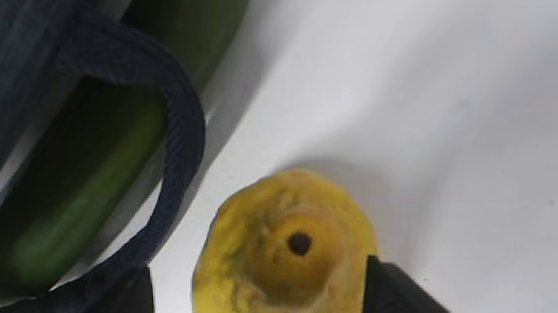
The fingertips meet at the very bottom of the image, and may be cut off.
Operator: from the fingertips, is the pear under 7 cm away
Robot: Yes
